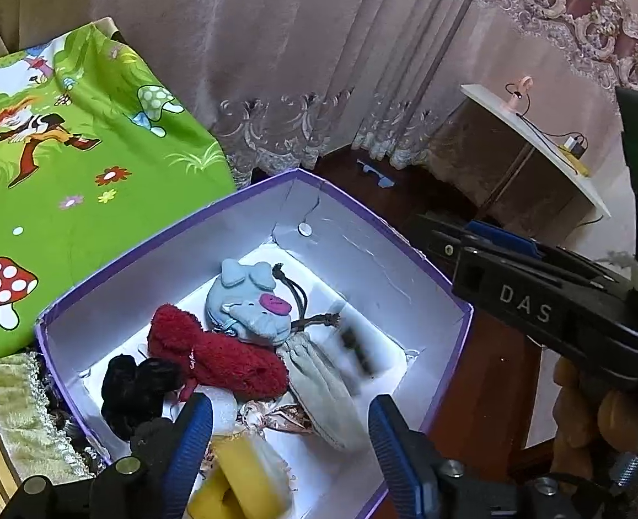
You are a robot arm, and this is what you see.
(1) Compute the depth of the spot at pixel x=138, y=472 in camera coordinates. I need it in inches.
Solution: 2.4 inches.
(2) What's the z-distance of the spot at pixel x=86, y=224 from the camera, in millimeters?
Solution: About 236 millimeters.
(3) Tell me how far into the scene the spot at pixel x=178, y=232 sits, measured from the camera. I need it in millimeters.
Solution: 263 millimeters, roughly.
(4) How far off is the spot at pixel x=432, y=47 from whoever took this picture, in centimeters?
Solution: Somewhere near 126.5 centimeters.
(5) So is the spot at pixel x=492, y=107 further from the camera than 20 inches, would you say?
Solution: Yes.
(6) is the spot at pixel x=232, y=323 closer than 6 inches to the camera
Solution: No.
